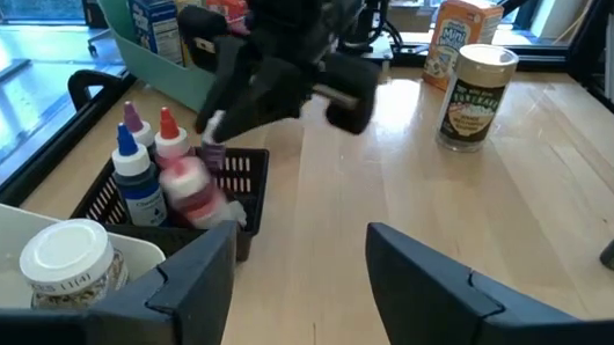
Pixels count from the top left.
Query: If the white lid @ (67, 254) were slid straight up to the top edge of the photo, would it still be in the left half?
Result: yes
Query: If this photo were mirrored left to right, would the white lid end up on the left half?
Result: no
